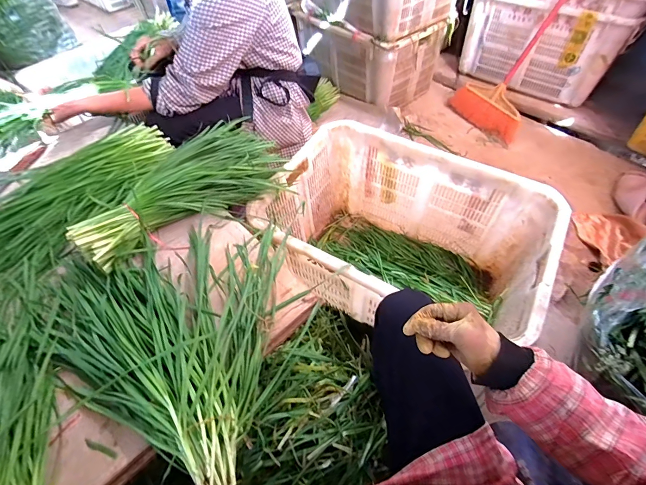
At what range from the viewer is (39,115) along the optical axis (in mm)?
733

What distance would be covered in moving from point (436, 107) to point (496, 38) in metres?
0.350

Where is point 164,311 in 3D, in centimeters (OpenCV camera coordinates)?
(-26.4, 11.6, 55.2)

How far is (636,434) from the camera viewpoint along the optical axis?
0.338 m

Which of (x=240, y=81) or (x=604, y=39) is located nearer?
(x=240, y=81)

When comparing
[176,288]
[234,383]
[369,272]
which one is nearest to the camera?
[234,383]

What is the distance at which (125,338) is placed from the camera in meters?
0.531

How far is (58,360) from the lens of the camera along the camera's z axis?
21.10 inches

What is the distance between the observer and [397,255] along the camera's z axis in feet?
3.481

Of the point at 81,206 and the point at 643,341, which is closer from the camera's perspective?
the point at 643,341

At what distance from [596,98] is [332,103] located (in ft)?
5.510

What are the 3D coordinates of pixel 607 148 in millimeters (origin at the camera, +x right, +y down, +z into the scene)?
(1223, -406, 1424)

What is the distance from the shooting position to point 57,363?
1.757 ft

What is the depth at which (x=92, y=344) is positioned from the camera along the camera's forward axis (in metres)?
0.537

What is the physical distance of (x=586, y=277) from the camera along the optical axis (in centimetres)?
101.0

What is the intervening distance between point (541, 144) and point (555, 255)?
0.923 metres

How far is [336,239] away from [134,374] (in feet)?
2.469

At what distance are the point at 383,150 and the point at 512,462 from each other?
769 millimetres

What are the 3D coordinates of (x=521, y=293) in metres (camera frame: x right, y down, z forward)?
(0.444, 0.113, 0.739)

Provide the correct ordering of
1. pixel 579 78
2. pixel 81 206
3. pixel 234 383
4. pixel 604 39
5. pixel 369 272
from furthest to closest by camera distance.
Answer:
1. pixel 579 78
2. pixel 604 39
3. pixel 369 272
4. pixel 81 206
5. pixel 234 383

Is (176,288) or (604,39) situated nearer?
(176,288)

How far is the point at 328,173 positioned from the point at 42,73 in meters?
1.225

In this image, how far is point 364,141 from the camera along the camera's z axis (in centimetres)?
97.9
